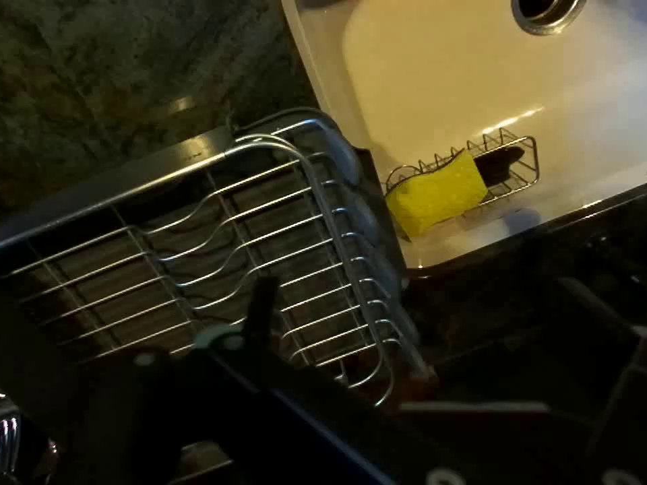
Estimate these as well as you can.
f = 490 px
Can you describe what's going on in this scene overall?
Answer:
This is a dimly lit kitchen area seen from above, with a metal wire dish rack next to a pale sink. A small wire caddy in the sink holds a yellow sponge and something dark. Dark parts, probably of the gripper, blur across the bottom of the view.
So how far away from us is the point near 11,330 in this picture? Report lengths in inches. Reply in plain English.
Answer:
17.2in.
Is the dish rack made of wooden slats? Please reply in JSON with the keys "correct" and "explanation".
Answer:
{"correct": false, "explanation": "The dish rack is made of shiny metal wire, not wooden slats."}
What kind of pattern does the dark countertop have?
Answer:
Mottled, stone-like
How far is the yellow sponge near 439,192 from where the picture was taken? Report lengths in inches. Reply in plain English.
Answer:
It's 24.3in away.
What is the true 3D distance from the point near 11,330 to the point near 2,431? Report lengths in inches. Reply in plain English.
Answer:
Around 3.4in, point to point.
